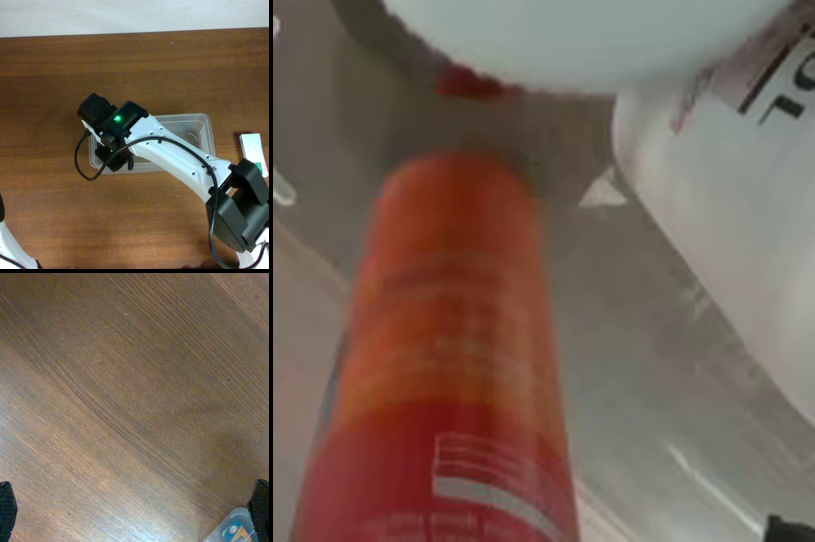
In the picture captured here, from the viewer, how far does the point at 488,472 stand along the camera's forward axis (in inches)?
3.66

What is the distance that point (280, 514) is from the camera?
0.650 ft

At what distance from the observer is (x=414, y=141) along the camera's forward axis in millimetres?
175

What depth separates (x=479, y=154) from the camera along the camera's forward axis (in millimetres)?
174

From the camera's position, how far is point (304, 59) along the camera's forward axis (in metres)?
0.17

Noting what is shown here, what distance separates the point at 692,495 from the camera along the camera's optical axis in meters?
0.20

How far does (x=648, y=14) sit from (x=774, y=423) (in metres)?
0.13

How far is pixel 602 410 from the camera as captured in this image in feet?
0.64

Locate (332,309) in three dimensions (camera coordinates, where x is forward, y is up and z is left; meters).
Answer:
(0.185, -0.007, 0.038)

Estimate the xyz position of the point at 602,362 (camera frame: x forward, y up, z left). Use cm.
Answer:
(19.2, -1.6, -1.0)

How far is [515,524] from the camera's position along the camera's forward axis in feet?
0.29

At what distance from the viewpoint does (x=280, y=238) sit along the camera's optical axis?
0.590 feet

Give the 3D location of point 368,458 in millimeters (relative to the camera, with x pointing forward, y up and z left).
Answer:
(95, -17, 16)

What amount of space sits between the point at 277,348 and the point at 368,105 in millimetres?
47
